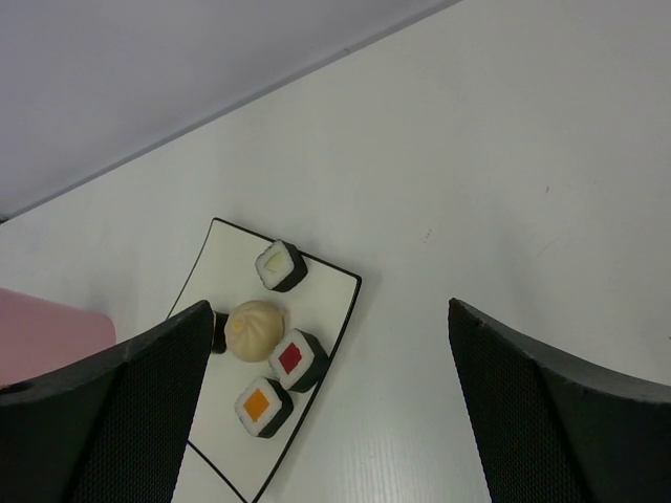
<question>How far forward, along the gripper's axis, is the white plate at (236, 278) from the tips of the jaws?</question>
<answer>19.2 centimetres</answer>
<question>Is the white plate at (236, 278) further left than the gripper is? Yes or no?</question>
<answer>yes</answer>
